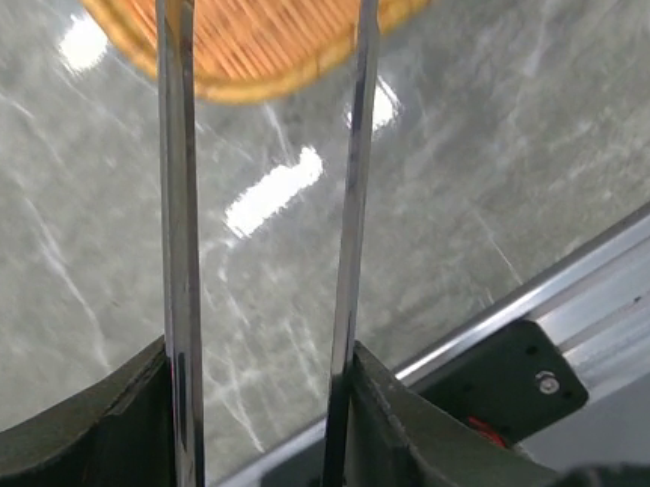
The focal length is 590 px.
> What's the distance to the spot at column 291, row 103 from the camera position (mm)? Tell me briefly.
271 millimeters from the camera.
> From the camera's point of view, is the spot at column 61, row 413 or the spot at column 9, row 26 farther away? Answer in a sentence.
The spot at column 9, row 26 lies farther out.
> Say whether the spot at column 573, row 447 is located less than 500 millimeters from the camera that shot this. True or false?
true
> I'd like the distance from the camera to the spot at column 483, row 147. Measure in mm. Answer in a sentence.
The depth is 283 millimeters.
